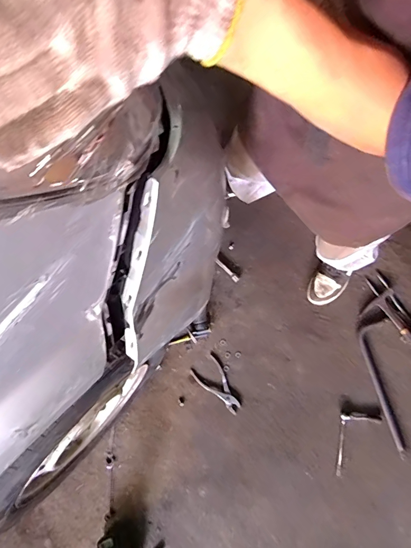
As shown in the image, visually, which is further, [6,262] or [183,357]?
[183,357]

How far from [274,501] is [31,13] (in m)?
1.367

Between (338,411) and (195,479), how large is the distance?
51.9 cm

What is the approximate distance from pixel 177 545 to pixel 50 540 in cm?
41.3

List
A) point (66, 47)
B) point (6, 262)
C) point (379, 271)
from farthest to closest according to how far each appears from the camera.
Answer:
point (379, 271) → point (6, 262) → point (66, 47)

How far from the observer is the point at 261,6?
211mm

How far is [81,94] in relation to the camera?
0.195 m

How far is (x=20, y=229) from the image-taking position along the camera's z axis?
0.263 metres

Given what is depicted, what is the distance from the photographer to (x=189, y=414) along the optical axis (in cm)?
126.0

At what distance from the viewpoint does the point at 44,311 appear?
350 millimetres

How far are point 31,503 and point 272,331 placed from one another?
0.852 meters

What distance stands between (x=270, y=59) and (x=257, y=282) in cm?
114.3

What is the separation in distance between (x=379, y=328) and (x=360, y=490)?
53.0 centimetres

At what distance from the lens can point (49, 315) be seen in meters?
0.361

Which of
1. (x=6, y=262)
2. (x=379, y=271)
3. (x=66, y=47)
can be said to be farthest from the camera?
(x=379, y=271)

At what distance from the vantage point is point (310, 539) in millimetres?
1163

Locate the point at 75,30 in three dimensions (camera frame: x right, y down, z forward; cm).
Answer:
(-5.8, -11.0, 17.1)

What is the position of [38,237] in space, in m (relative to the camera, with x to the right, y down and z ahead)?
(-0.125, -0.027, 0.284)

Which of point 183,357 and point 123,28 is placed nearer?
point 123,28

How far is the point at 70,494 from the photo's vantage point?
4.080 ft

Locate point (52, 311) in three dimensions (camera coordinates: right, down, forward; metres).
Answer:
(-0.146, 0.035, 0.360)

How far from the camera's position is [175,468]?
1.202 m

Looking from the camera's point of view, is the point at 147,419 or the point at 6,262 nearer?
the point at 6,262
